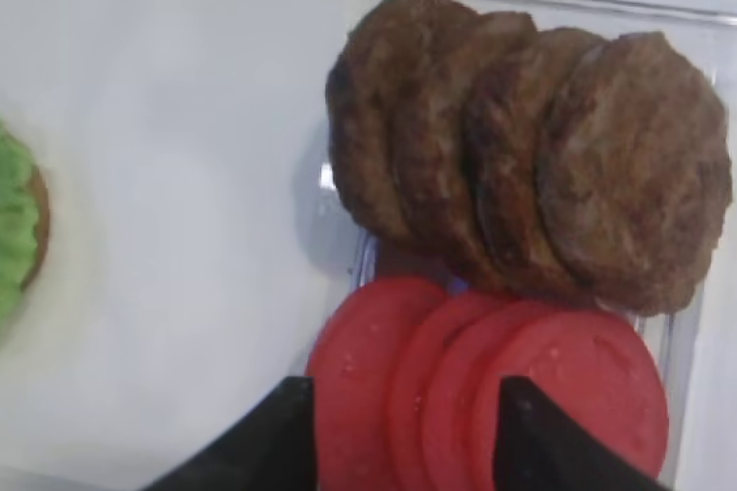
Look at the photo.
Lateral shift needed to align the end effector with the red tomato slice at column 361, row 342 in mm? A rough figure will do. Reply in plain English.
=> Roughly 13 mm left for the red tomato slice at column 361, row 342.
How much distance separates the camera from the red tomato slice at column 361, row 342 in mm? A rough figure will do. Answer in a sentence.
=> The depth is 198 mm.
